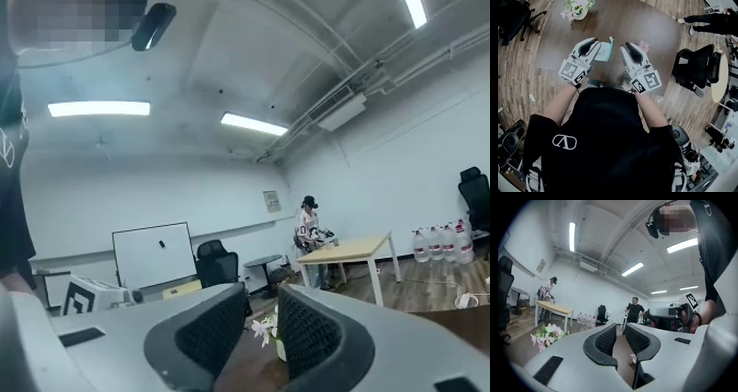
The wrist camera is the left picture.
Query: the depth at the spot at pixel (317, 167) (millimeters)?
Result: 3655 mm
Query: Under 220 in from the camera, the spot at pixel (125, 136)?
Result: Yes
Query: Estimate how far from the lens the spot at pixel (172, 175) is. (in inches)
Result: 125.2 in
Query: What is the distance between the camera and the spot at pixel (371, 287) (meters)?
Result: 1.739 m
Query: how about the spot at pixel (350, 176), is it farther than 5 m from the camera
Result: No
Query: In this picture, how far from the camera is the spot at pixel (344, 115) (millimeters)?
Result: 2601 mm
